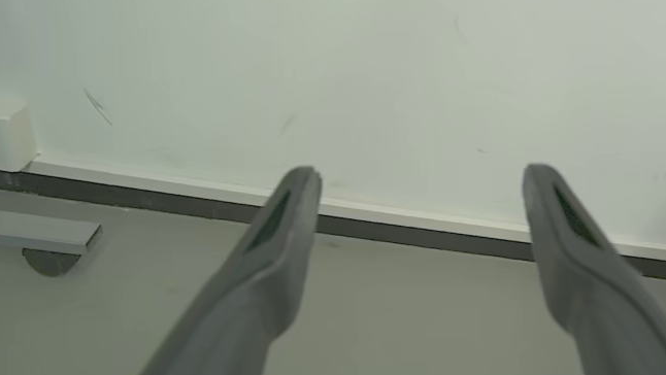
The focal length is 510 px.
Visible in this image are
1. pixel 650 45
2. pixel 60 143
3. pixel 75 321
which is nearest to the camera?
pixel 650 45

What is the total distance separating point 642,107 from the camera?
62.8 centimetres

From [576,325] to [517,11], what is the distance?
58.5 cm

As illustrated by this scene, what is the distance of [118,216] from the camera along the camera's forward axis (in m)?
0.837

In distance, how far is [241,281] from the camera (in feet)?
0.269

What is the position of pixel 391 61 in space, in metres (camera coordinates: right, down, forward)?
(0.077, -0.166, 0.644)

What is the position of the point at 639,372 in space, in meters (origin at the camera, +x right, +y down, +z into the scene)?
(0.040, 0.024, 0.062)

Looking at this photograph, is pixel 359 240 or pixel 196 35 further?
pixel 359 240

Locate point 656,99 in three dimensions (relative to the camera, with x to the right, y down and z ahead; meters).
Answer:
(0.440, -0.118, 0.618)

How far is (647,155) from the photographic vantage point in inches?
26.39

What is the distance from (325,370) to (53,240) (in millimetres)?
379

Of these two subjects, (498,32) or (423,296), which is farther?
(423,296)

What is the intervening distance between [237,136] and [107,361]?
0.322m

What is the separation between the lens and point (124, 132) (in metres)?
0.771

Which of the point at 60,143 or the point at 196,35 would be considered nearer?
the point at 196,35

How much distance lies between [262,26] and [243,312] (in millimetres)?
612

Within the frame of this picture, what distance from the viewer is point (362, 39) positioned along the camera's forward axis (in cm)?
63.2

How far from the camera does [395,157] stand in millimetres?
734

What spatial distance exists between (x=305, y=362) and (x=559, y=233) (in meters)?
0.621

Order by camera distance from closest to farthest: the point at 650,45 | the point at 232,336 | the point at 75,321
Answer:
the point at 232,336, the point at 650,45, the point at 75,321

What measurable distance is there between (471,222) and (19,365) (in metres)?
0.612

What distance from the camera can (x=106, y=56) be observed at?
0.700m

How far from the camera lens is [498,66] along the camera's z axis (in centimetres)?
62.6
